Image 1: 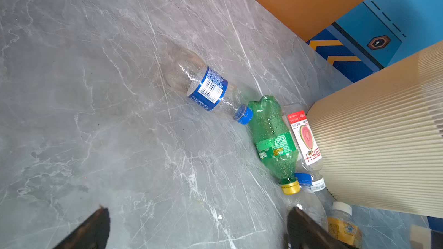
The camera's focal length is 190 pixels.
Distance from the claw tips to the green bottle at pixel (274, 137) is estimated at 249mm.
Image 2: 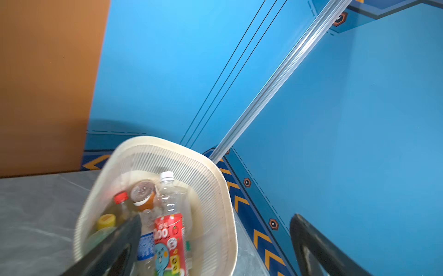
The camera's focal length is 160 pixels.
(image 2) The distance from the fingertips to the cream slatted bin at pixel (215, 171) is 301mm.
